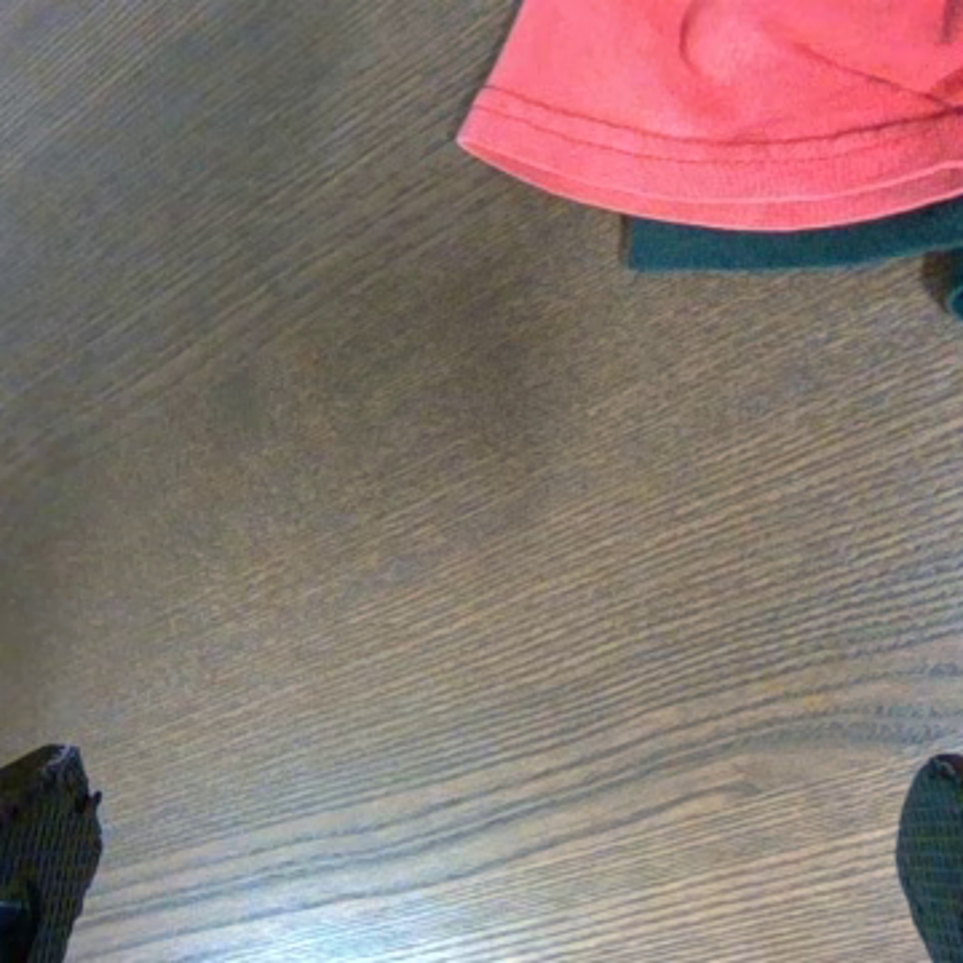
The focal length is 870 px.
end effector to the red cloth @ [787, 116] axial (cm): 15.2
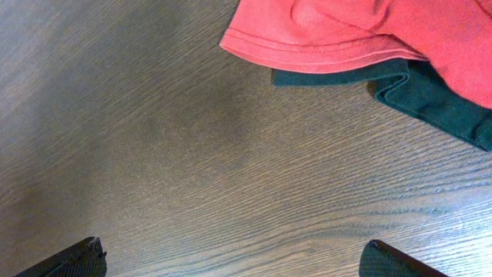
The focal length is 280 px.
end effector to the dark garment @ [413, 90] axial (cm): 11.7
